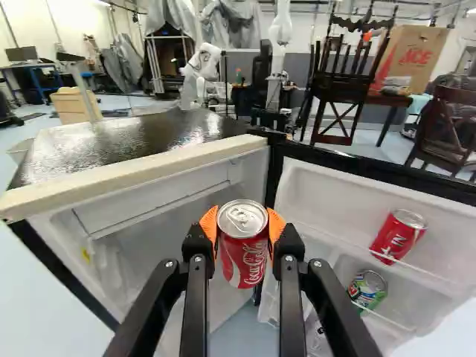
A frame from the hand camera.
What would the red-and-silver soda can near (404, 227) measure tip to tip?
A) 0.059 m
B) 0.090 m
B) 0.090 m
